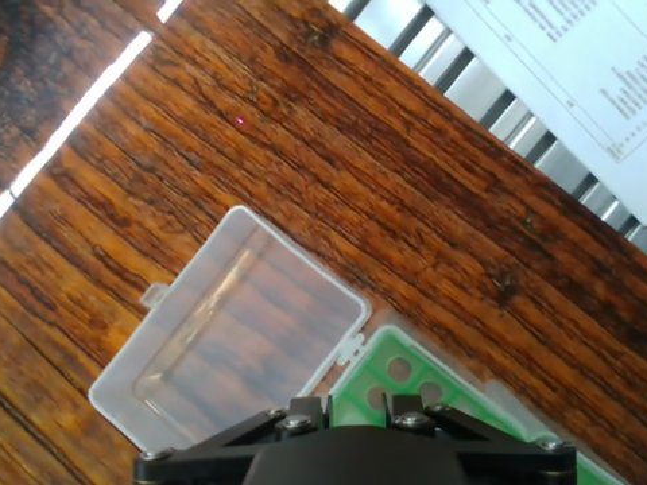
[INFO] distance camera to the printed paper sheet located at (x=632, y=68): 40cm
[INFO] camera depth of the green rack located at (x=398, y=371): 28cm
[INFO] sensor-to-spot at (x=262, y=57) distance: 42cm
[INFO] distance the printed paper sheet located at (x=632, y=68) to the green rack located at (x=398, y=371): 28cm
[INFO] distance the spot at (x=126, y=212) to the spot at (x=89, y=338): 9cm
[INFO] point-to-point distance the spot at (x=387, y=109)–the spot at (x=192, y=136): 14cm
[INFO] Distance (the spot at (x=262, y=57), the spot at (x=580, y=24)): 22cm
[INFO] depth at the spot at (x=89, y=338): 43cm
